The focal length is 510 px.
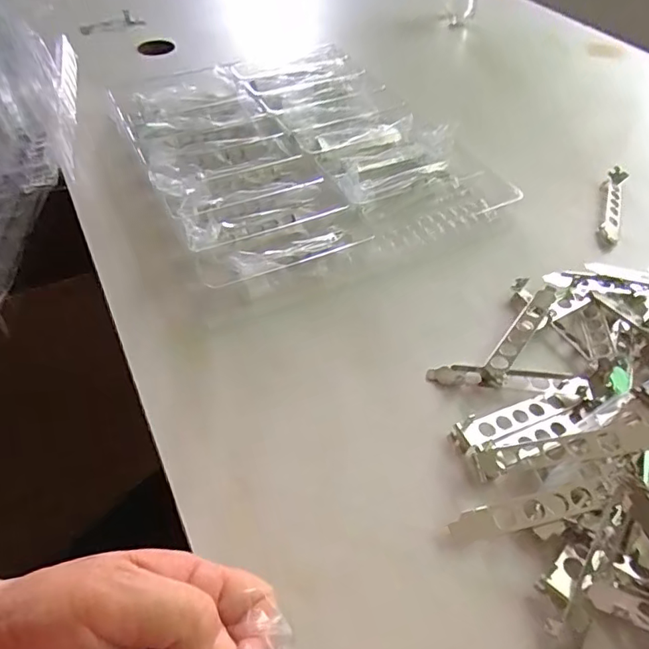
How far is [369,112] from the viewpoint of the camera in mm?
604

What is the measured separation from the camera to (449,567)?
1.035ft

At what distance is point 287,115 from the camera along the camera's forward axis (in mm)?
608

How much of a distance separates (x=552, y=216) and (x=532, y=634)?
0.398 meters

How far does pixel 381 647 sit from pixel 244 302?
10.87 inches

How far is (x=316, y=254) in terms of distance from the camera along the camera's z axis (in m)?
0.458

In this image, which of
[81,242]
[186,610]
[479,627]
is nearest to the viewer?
[186,610]

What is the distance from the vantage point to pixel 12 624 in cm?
20.7

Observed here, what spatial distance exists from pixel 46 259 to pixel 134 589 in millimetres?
509

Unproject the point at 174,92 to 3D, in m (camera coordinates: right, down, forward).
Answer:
(-0.190, -0.293, 0.647)

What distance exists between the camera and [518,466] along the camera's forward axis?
34.6 centimetres

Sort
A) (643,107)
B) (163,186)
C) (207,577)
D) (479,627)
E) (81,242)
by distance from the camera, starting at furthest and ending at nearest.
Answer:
1. (643,107)
2. (81,242)
3. (163,186)
4. (479,627)
5. (207,577)

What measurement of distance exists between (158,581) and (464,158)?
1.674ft

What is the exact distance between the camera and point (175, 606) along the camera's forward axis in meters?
0.209

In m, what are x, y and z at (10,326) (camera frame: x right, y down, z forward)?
(-0.355, 0.002, 0.582)

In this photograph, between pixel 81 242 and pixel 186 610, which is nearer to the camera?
pixel 186 610

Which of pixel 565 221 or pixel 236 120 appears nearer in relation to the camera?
pixel 565 221

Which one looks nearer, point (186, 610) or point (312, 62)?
point (186, 610)

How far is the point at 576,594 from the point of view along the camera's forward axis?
0.967 feet

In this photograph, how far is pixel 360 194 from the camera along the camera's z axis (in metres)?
0.503

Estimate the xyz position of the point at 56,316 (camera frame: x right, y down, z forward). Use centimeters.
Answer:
(-30.5, -0.9, 58.4)

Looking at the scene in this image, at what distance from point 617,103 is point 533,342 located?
0.477 m

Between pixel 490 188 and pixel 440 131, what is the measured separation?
0.084 metres
